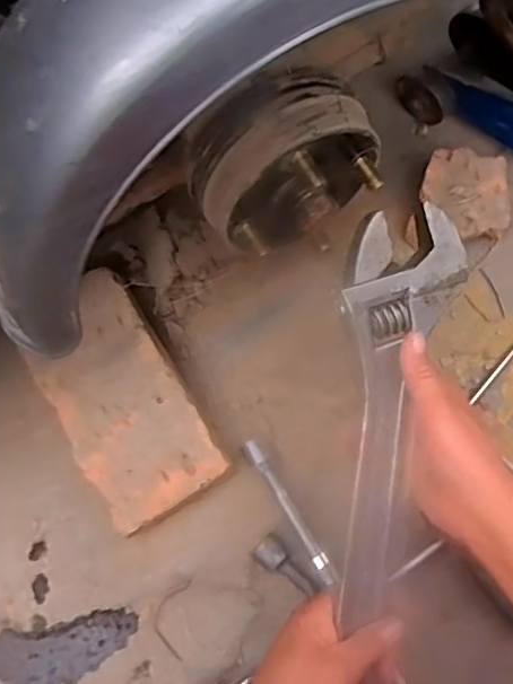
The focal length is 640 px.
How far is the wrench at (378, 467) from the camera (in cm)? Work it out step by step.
Edge pixels: (443, 211), (338, 630)
Physical size across the line of sight ≈ 29.5 cm
Size in the image = √((443 - 338)² + (630 - 211)²) = 432 px
Distance = focal length · physical size / size in the image = 640 · 29.5 / 432 = 43.7 cm
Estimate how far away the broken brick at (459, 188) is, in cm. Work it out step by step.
Edge pixels: (464, 147), (464, 240)
Physical size across the line of sight ≈ 9.5 cm
Size in the image = 240 - 147 = 93 px
Distance = focal length · physical size / size in the image = 640 · 9.5 / 93 = 65.4 cm
